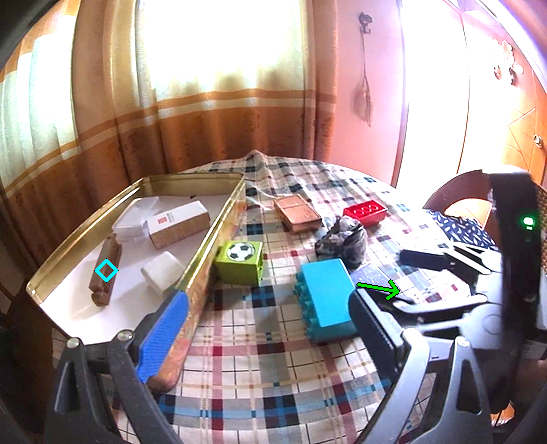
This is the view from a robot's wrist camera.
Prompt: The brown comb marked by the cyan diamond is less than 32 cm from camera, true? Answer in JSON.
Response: {"value": true}

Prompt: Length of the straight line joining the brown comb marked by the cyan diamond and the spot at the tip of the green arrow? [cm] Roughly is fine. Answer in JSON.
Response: {"value_cm": 30}

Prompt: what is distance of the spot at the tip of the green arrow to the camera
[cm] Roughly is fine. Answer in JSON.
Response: {"value_cm": 17}

